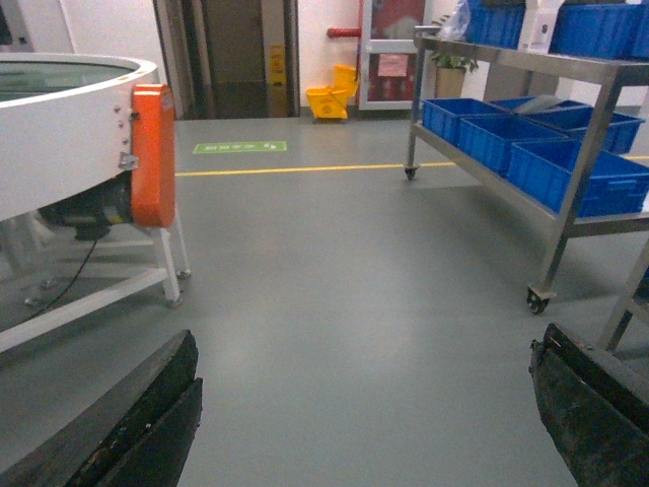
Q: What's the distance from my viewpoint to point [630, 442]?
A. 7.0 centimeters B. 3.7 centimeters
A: A
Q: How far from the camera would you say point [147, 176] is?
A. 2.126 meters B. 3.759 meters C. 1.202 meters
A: C
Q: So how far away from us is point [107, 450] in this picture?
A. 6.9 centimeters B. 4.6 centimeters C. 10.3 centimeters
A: A
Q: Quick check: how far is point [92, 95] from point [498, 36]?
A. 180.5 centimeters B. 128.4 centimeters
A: A
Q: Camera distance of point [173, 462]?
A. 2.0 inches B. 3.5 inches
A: B
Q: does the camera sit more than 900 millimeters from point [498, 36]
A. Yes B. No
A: A
